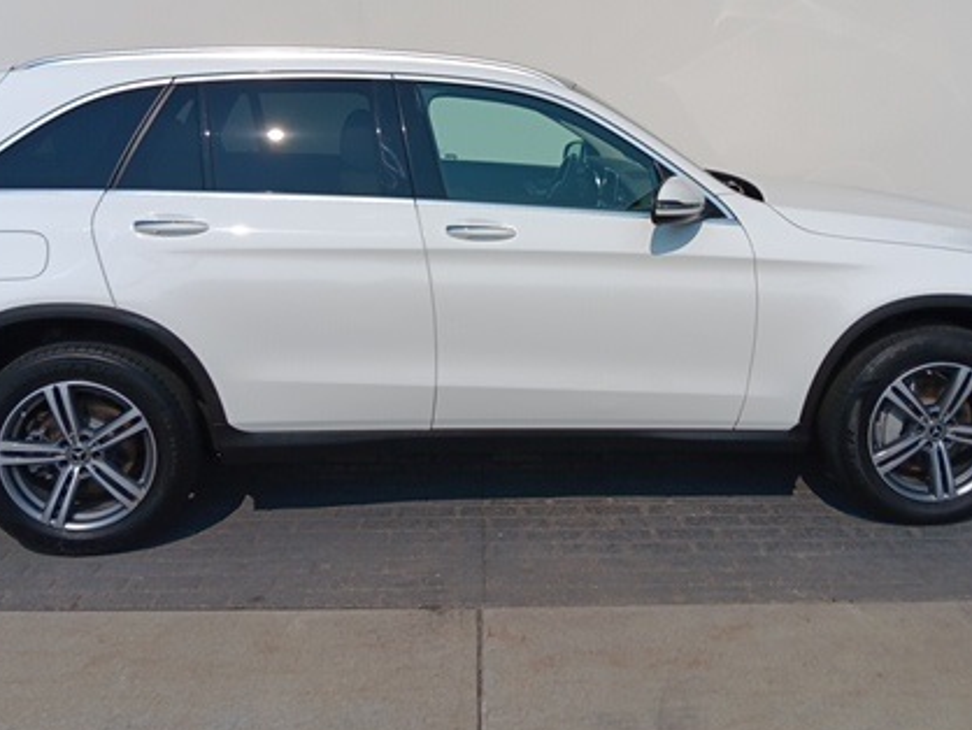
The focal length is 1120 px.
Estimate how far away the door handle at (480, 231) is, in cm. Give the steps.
Opposite edges: (446, 232), (516, 232)
Actual size ≈ 22.9 cm
Apparent size = 516 − 446 = 70 px
Depth = focal length × actual size / apparent size = 1120 × 22.9 / 70 = 366.4 cm
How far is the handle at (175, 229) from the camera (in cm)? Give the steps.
Opposite edges: (133, 227), (208, 227)
Actual size ≈ 24.0 cm
Apparent size = 208 − 133 = 75 px
Depth = focal length × actual size / apparent size = 1120 × 24.0 / 75 = 358.4 cm
